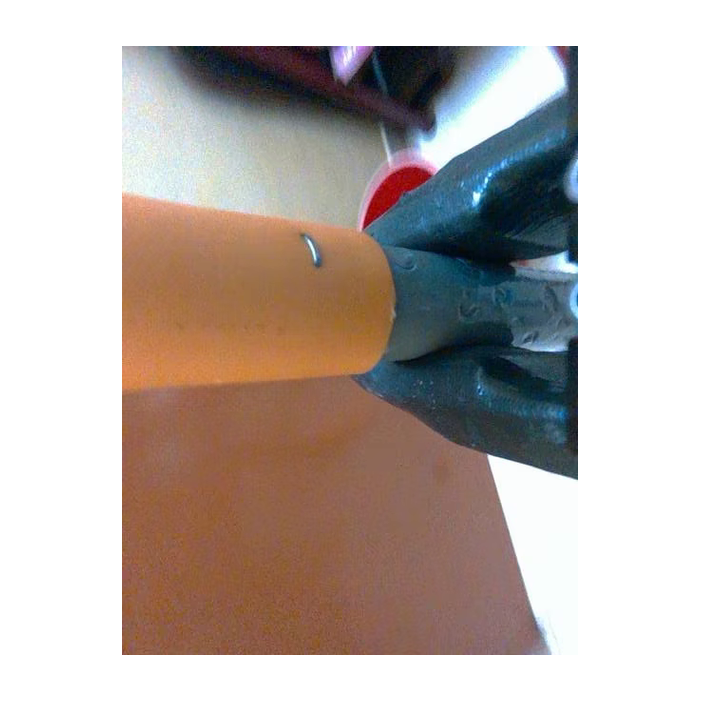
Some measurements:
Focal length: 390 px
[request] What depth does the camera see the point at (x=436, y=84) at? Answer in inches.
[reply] 37.3 in
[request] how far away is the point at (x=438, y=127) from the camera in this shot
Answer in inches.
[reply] 39.4 in
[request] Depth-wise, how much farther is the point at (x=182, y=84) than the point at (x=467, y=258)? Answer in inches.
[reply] 27.7 in
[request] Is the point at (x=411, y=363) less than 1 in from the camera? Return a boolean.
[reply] False
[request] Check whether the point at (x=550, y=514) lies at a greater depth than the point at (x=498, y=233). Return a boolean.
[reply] True
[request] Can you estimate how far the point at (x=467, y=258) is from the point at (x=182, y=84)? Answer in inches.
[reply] 37.0 in
